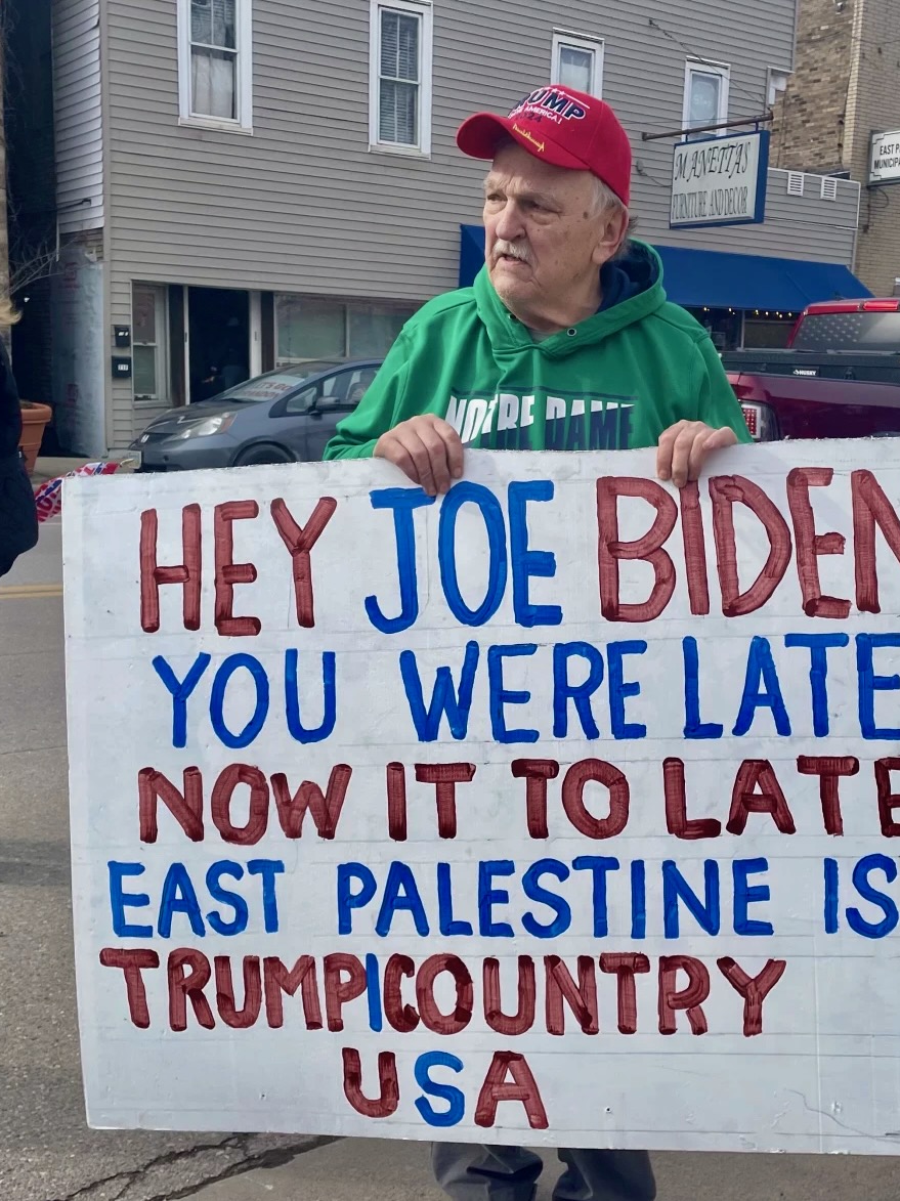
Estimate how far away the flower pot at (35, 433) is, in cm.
581.2
